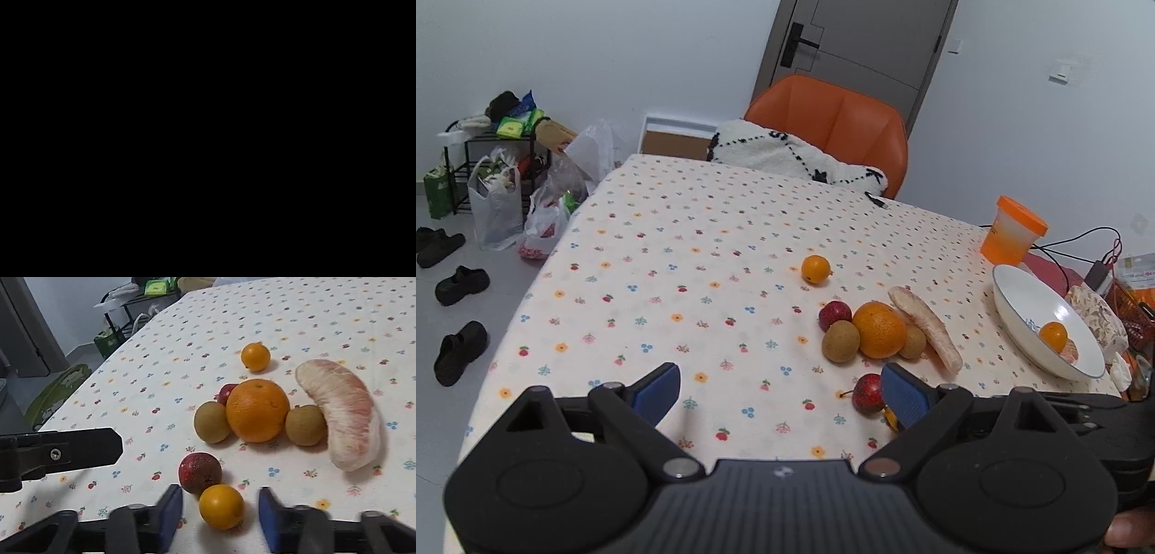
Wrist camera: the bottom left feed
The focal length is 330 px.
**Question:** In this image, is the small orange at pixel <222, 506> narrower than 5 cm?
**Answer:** yes

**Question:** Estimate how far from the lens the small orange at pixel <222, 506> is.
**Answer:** 159 mm

